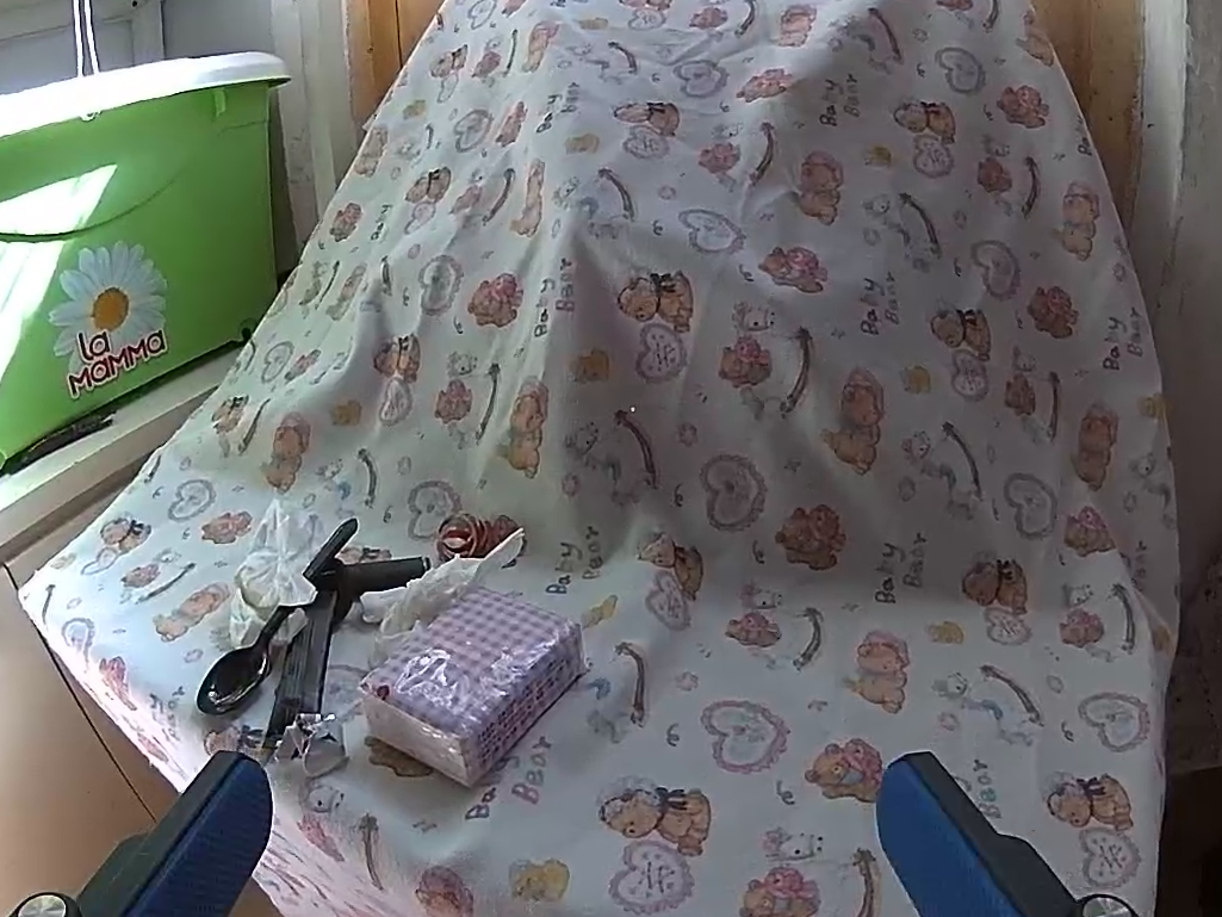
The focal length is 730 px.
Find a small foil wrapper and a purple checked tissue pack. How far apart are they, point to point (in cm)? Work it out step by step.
Small foil wrapper: pixel (315, 738), depth ≈ 24.7 cm
Purple checked tissue pack: pixel (473, 680), depth ≈ 25.1 cm
Difference across the image ≈ 6.3 cm
Depth difference = 25.1 − 24.7 = 0.4 cm
Straight-line distance = √(difference across the image² + depth difference²) = √(6.3² + 0.4²) = 6.3 cm
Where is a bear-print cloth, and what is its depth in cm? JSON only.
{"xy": [816, 483], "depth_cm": 32.5}
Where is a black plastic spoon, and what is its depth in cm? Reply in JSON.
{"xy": [237, 674], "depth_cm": 28.4}
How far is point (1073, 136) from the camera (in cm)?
30.6
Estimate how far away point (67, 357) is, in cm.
46.0
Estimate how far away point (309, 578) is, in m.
0.317
